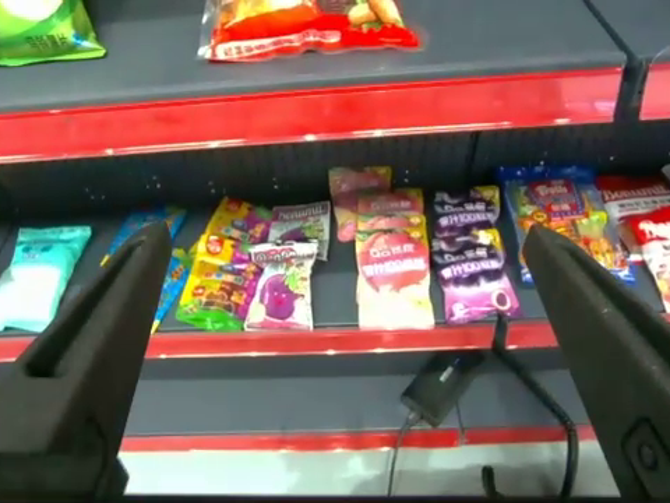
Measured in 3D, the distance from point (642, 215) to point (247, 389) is 82.5 cm.
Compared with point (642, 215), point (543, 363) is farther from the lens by 31.0 cm.
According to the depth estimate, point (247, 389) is 101.6 cm from the camera.
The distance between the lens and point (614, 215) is 76.5 cm.
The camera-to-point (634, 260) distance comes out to 72.2 cm.
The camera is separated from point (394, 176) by 83.9 cm.
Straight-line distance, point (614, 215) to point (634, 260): 8.4 cm.
